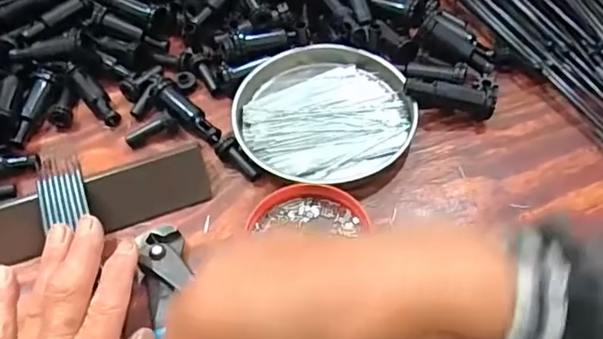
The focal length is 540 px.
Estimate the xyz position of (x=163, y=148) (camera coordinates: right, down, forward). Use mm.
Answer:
(-106, -17, 415)

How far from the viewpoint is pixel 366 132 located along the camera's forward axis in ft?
1.329

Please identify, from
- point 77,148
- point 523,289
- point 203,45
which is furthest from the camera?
point 203,45

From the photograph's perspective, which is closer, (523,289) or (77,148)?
(523,289)

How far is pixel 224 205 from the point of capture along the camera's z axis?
0.377 m

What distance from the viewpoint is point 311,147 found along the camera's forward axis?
0.400 metres

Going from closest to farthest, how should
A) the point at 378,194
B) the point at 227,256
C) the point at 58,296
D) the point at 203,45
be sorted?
the point at 227,256
the point at 58,296
the point at 378,194
the point at 203,45

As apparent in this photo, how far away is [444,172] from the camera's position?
388 millimetres

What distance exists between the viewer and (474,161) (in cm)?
39.3

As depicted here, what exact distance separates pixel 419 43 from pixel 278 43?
4.56 inches

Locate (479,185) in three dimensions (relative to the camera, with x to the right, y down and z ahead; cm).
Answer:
(12.5, 1.1, 38.1)

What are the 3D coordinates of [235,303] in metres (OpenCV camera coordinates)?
(-0.025, 0.050, 0.201)

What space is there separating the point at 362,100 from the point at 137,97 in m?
0.179

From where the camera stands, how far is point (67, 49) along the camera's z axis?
1.414 feet

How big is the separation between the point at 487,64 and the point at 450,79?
0.041 m

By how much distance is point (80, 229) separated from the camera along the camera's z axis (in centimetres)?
32.6

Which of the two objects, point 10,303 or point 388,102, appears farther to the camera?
point 388,102

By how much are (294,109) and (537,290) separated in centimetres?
26.6

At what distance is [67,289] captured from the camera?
0.291 metres

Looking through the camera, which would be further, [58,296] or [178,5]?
[178,5]

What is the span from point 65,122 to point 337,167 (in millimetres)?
218

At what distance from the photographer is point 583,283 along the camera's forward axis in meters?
0.180

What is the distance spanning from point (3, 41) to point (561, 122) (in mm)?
456
